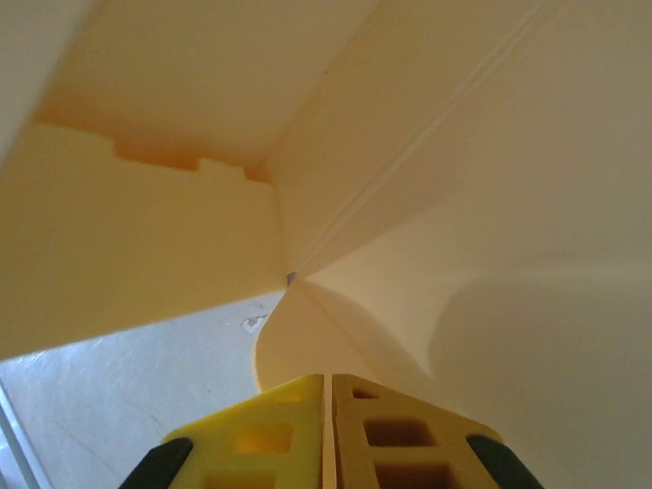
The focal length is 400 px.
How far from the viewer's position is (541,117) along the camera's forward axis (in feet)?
0.33

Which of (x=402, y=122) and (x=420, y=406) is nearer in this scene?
(x=420, y=406)

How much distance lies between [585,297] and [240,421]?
0.09 meters

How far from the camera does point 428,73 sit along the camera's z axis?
4.55 inches

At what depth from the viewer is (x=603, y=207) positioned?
9.6 centimetres

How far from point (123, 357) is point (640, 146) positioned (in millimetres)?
202

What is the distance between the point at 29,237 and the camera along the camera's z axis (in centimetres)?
7.3

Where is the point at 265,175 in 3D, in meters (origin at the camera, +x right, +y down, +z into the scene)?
(-0.020, -0.025, 0.143)

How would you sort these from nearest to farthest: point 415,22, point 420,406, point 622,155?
point 420,406 < point 622,155 < point 415,22

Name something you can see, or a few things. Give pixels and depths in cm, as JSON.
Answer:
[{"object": "box", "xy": [458, 153], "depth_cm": 11.2}]

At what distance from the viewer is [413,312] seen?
11.8cm

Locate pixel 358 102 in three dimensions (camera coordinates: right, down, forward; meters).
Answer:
(0.012, -0.045, 0.126)

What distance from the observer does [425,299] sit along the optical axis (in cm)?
11.7

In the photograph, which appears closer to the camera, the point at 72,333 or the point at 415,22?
the point at 72,333

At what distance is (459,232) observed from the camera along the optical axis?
0.367ft

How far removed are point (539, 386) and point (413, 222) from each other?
55 millimetres

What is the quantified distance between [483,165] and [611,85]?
0.03 metres

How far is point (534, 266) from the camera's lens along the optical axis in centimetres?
10.3
